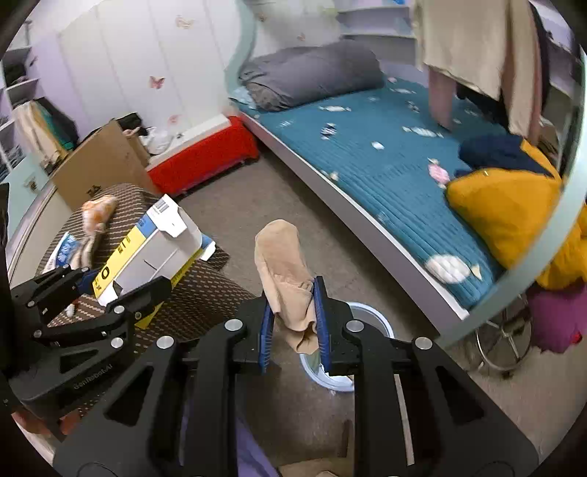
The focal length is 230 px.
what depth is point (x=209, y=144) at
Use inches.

55.2 in

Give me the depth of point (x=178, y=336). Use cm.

30.9 cm

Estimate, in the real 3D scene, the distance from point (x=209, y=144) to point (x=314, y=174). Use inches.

38.0 in

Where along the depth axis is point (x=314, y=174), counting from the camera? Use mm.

798 mm

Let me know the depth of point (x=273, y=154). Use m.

1.691 m

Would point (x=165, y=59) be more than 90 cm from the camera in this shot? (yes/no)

Yes

